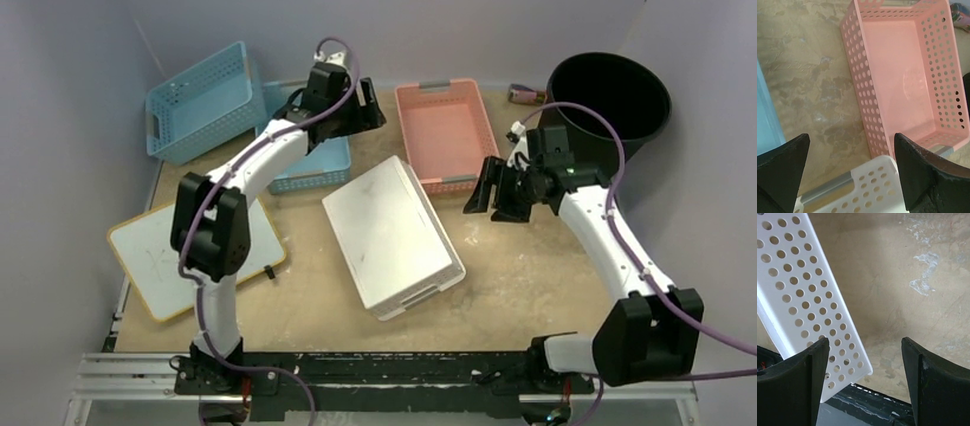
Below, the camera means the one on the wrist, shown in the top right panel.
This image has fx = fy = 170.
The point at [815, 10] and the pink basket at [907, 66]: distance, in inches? 9 in
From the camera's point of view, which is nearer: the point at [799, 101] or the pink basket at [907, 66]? The point at [799, 101]
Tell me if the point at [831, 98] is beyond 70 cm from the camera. No
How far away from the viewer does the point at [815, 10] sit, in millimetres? 292 mm
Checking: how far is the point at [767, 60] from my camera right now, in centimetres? 26 cm
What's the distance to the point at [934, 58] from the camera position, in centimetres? 38 cm
